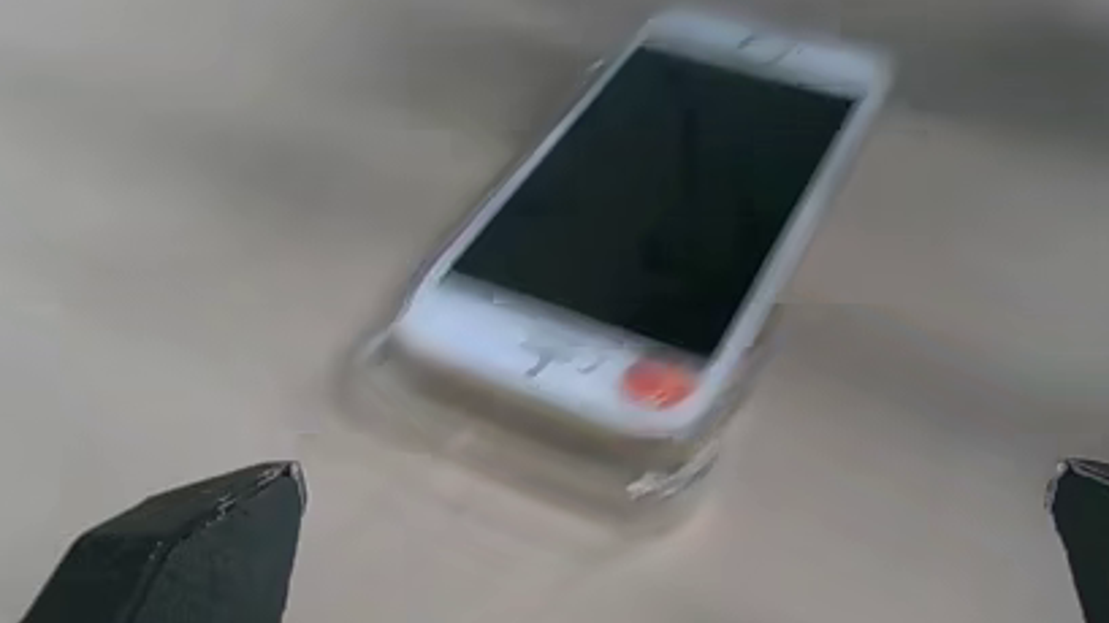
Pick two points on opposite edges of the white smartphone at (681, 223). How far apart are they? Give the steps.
Real span: about 5.9 cm
Edges: (538, 149), (788, 279)
Span in the image = sqrt((788 - 538)^2 + (279 - 149)^2) = 282 px
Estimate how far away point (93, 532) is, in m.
0.074
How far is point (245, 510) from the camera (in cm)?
8.6
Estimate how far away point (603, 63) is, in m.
0.251
